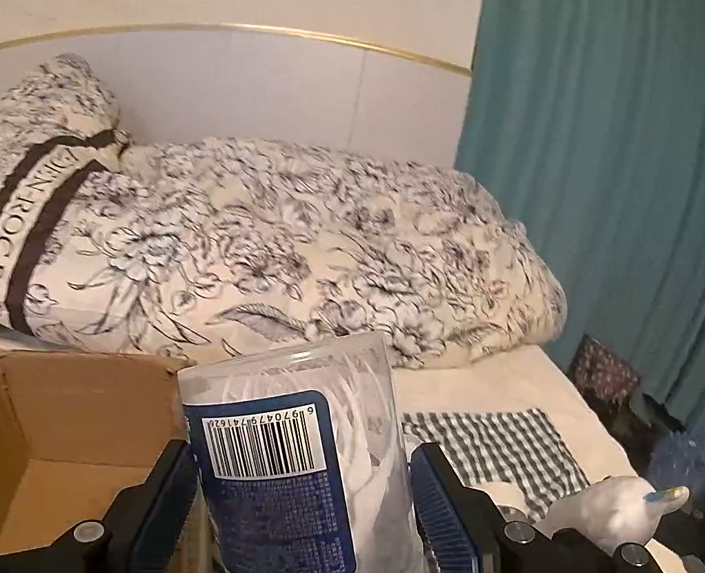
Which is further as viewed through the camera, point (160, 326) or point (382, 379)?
point (160, 326)

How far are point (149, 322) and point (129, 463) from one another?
0.637ft

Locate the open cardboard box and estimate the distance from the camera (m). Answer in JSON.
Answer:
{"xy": [36, 462], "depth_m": 0.345}

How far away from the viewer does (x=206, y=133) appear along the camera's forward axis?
1.149 m

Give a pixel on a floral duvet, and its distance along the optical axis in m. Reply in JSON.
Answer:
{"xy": [292, 261], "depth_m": 0.616}

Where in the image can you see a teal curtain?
[664, 179]

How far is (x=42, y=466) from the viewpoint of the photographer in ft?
1.127

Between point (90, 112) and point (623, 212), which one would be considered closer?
point (90, 112)

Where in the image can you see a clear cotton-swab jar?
(302, 503)

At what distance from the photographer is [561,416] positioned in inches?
24.16

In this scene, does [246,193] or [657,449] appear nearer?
[246,193]

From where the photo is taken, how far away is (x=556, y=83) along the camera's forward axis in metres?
1.244

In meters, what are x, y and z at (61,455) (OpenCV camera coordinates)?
(-0.314, 0.177, 0.354)

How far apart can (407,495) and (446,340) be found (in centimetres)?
58.7

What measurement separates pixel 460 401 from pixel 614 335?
5.280ft

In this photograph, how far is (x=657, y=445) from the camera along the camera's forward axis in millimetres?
1568

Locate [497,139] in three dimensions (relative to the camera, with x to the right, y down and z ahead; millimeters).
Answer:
(495, -500, 1321)

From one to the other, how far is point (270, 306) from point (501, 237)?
0.505 meters

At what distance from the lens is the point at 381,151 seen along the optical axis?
4.126ft

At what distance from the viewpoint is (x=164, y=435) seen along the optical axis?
0.373 meters

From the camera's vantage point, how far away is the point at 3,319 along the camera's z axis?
44.9 cm
